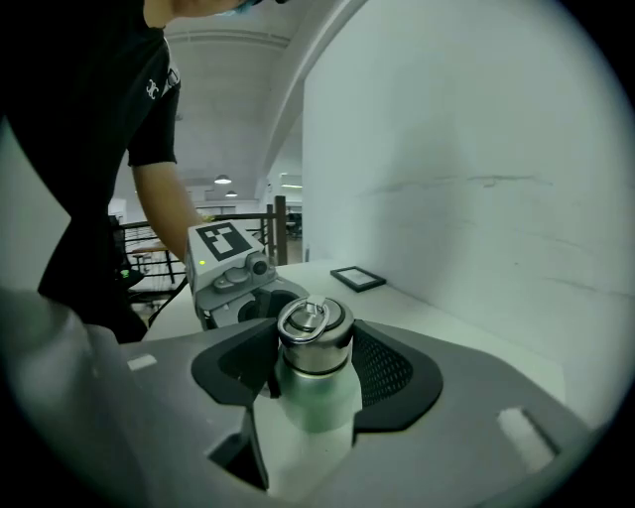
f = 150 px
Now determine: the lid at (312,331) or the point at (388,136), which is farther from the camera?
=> The point at (388,136).
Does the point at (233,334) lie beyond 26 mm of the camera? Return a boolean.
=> True
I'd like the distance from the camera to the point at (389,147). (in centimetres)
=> 35.3 cm.
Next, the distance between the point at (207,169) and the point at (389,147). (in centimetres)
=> 513.0 cm.
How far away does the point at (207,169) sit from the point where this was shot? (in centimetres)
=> 351.6 cm.
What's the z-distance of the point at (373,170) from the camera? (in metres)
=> 0.422 m.
